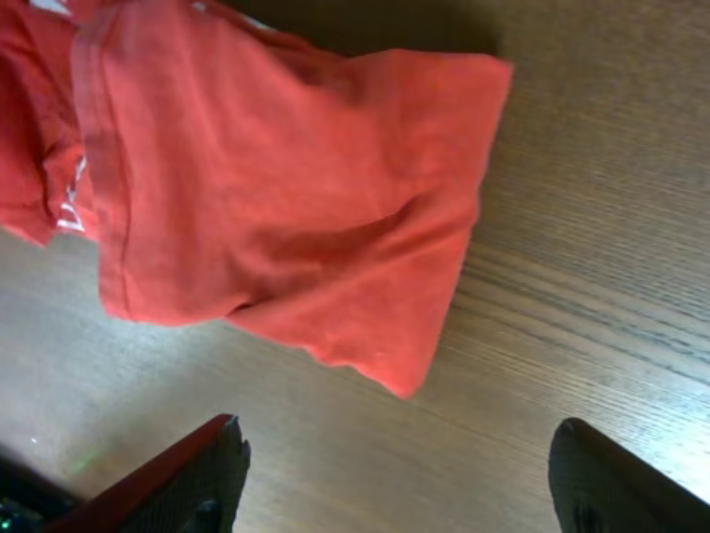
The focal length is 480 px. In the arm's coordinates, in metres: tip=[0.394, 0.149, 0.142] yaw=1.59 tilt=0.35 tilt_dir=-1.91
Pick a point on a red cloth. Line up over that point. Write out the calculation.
Red cloth: at (287, 157)
Spot straight below the gripper: (500, 249)
Error right in the image ≈ -0.082 m
Error up in the image ≈ 0.045 m
Image right, in the arm's axes = (cos(yaw), sin(yaw)) = (cos(1.59), sin(1.59)) = (-0.019, 1.000)
Image up, in the arm's axes = (-sin(yaw), cos(yaw)) = (-1.000, -0.019)
Move = error right * image right + error up * image up = -0.082 * (-0.019, 1.000) + 0.045 * (-1.000, -0.019) = (-0.043, -0.083) m
New position = tip + move = (0.394, 0.149) + (-0.043, -0.083) = (0.351, 0.066) m
Length of the move = sqrt((-0.043)^2 + (-0.083)^2) = 0.093 m
Lined up already (within 0.02 m)? 0.093 >= 0.02, so no
